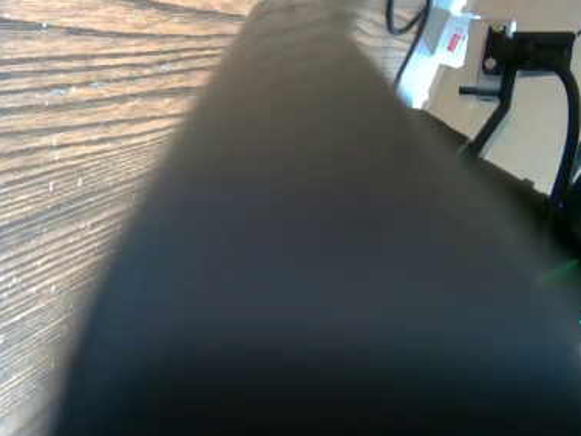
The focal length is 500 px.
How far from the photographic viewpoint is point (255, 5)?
0.221 meters

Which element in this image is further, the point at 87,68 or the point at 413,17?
the point at 413,17

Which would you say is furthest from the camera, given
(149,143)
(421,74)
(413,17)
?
(421,74)

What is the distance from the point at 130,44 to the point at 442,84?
0.823 meters

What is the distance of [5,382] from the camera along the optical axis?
0.580 ft

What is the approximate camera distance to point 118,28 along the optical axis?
15.3cm

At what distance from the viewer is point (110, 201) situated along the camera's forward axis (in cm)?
18.8

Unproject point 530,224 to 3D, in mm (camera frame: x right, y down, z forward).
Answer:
(121, 4, 264)

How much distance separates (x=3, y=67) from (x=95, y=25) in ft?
0.105

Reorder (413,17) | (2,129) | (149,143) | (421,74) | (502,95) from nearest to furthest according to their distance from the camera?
1. (2,129)
2. (149,143)
3. (502,95)
4. (413,17)
5. (421,74)

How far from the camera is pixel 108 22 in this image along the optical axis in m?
0.148

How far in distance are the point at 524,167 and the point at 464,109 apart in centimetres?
14.1

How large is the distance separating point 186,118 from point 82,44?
71mm

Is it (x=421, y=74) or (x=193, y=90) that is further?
(x=421, y=74)

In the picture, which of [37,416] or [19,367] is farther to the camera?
[37,416]

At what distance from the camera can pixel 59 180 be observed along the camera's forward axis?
0.158 m

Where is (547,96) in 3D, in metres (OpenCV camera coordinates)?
(0.407, -0.193, 0.836)

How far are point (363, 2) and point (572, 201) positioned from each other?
7.46 inches

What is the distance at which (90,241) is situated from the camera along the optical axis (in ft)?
0.615

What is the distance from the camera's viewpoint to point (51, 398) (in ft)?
0.694

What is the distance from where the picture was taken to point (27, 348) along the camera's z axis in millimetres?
180

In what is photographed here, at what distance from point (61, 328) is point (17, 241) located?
5.6 cm

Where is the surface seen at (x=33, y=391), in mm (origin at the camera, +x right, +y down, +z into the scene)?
(-105, 71, 195)
